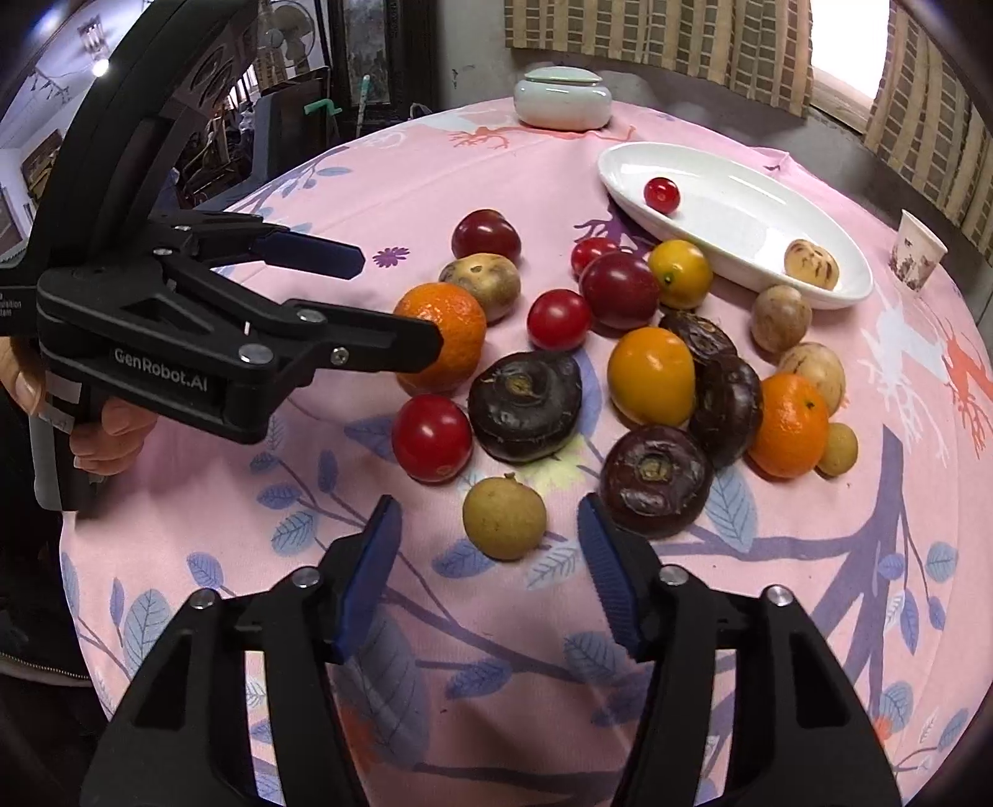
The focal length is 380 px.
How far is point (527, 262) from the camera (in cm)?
22.5
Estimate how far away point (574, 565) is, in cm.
12.3
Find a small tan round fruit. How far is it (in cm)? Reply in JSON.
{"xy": [504, 516], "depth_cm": 11.4}
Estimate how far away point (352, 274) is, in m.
0.187
